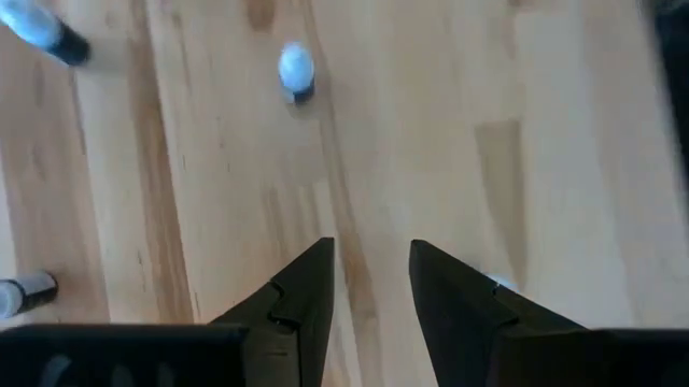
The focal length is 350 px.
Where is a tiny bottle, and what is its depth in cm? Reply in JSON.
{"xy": [29, 290], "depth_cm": 17.7}
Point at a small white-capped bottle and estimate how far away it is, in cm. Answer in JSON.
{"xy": [295, 66], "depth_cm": 17.6}
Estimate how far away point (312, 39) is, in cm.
21.9
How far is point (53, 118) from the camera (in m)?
0.199
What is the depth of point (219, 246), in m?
0.204
